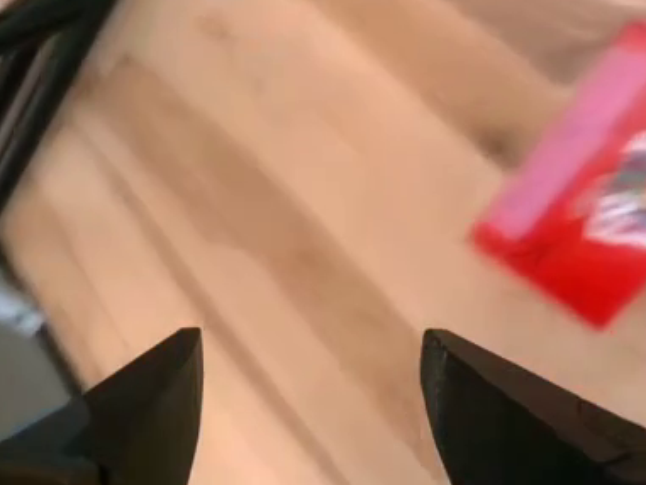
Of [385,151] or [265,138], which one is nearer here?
[385,151]

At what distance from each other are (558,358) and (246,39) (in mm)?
252

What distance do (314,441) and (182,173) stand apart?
193mm

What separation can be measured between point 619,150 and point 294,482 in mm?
262

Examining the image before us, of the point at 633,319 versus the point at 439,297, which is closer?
the point at 633,319

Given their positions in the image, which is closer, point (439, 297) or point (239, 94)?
point (439, 297)

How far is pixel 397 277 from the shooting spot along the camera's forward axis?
0.299 meters

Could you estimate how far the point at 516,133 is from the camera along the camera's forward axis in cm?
27.4

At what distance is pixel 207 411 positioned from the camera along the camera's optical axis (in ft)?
1.171

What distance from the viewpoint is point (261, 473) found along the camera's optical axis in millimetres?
337

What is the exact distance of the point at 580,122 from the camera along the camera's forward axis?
0.152 metres

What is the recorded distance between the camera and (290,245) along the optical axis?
0.329 metres

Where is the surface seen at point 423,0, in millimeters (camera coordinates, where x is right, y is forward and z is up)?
(51, 294, 125)

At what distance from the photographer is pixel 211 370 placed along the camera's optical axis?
14.00 inches

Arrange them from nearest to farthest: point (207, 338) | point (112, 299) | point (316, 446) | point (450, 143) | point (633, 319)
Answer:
point (633, 319)
point (450, 143)
point (316, 446)
point (207, 338)
point (112, 299)

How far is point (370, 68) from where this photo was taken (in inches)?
12.09

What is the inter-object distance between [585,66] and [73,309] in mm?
376

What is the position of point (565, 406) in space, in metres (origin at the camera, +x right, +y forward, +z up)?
(0.032, 0.075, -0.022)

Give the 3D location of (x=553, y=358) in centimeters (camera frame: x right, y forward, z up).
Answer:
(10.6, 26.5, -5.4)

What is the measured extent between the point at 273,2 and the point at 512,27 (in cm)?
14.1

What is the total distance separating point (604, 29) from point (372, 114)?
111mm

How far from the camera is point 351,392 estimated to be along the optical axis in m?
0.311

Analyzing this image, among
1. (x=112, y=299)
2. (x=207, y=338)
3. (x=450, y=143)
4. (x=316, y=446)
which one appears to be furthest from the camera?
(x=112, y=299)
